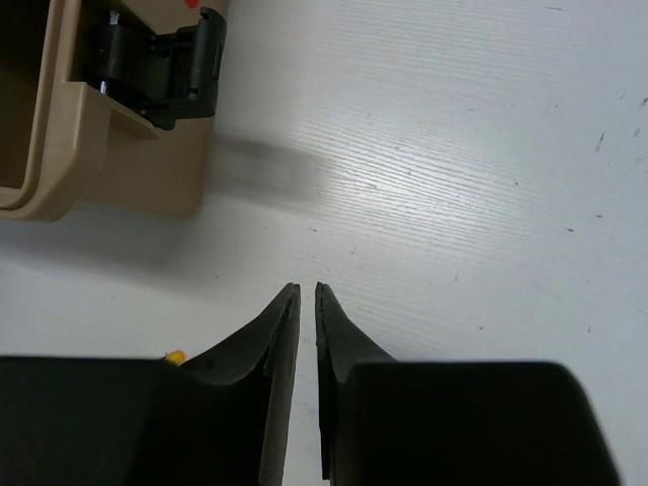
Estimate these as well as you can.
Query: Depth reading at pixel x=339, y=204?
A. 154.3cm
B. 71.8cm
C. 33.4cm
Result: C. 33.4cm
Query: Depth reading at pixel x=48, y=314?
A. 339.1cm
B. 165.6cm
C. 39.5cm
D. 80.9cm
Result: C. 39.5cm
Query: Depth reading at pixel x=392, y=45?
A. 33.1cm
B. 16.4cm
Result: A. 33.1cm
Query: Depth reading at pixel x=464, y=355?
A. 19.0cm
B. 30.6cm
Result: B. 30.6cm
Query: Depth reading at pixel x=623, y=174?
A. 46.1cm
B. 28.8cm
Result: B. 28.8cm
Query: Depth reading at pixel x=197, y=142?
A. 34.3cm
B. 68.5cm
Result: A. 34.3cm
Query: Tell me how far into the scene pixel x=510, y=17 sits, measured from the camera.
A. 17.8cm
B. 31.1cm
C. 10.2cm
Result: B. 31.1cm
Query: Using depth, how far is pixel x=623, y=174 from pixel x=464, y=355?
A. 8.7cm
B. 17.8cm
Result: B. 17.8cm
